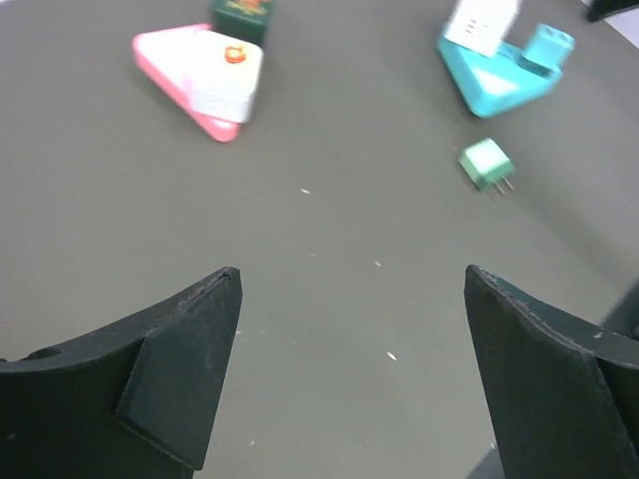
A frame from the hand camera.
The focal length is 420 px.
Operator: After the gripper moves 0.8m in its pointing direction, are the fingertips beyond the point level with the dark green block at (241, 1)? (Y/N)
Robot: Y
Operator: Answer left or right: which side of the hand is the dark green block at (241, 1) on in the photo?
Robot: left
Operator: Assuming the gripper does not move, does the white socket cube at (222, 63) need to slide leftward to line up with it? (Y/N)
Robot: N
